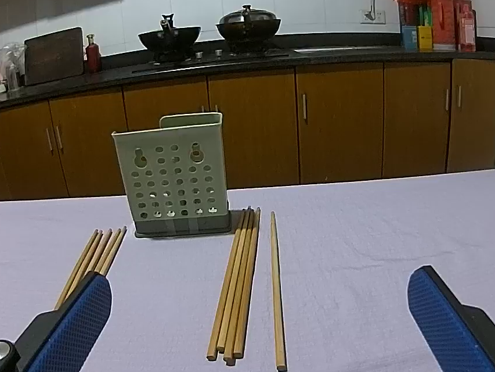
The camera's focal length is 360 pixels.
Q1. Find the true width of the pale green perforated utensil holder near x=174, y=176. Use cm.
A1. About 13.6 cm, judging by the image.

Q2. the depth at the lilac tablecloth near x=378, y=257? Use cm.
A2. 39.3 cm or so.

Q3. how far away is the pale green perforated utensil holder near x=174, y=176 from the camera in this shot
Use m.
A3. The pale green perforated utensil holder near x=174, y=176 sits about 0.442 m away.

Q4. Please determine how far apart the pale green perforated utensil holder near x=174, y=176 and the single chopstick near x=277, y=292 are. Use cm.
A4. Around 19.4 cm, point to point.

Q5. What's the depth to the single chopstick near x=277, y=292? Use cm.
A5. It's about 35.2 cm away.

